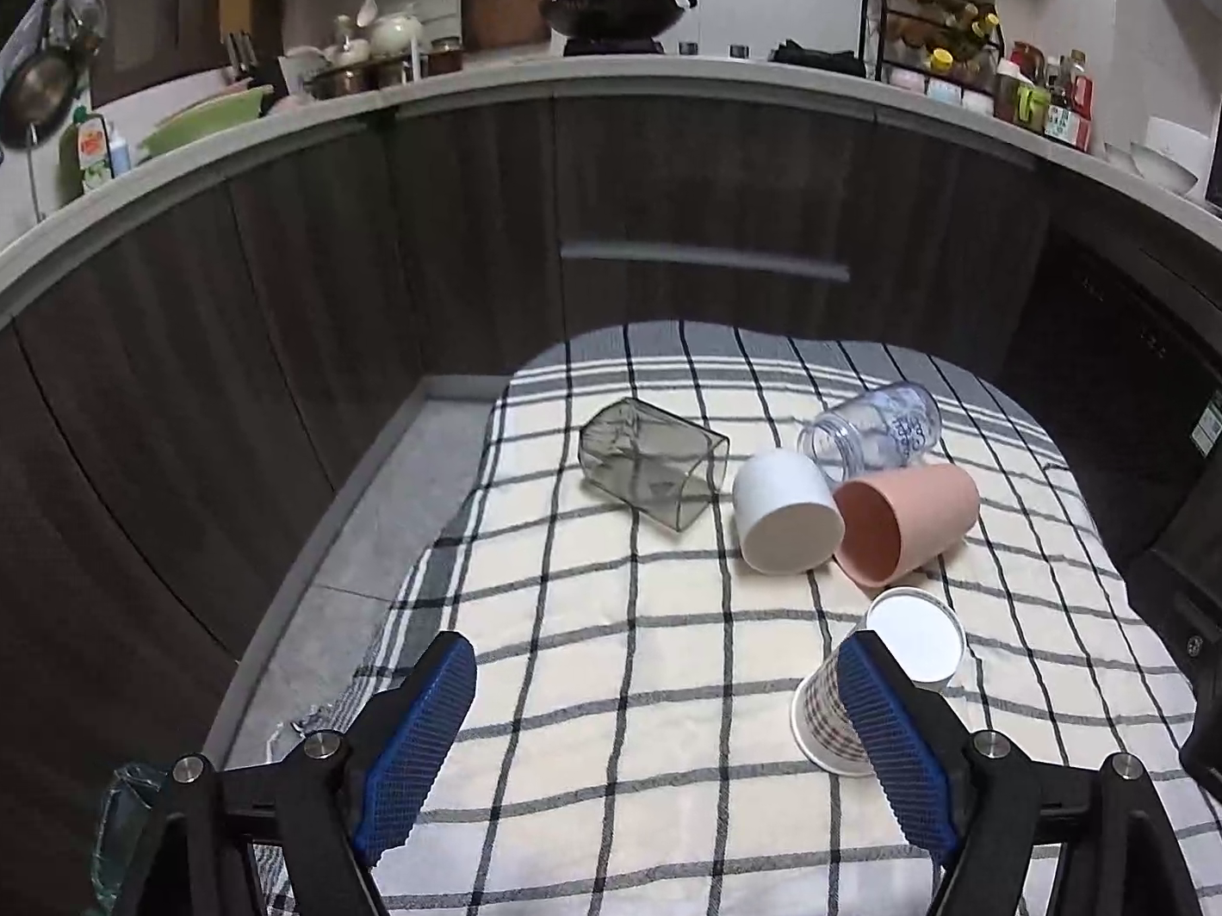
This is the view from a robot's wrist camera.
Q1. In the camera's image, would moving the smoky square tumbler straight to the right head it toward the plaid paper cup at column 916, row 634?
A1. yes

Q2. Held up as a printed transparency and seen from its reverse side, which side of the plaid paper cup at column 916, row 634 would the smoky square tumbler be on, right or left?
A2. right

